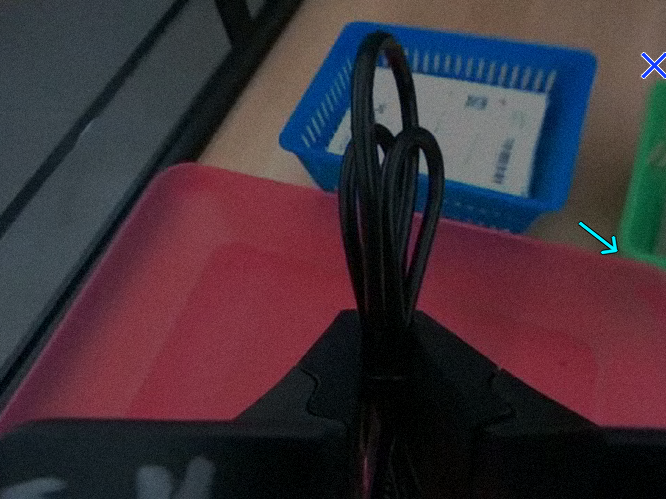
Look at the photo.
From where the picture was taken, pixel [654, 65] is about 0.321 m away.
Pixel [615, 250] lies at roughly 0.257 m from the camera.
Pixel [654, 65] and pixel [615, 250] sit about 0.161 m from each other.
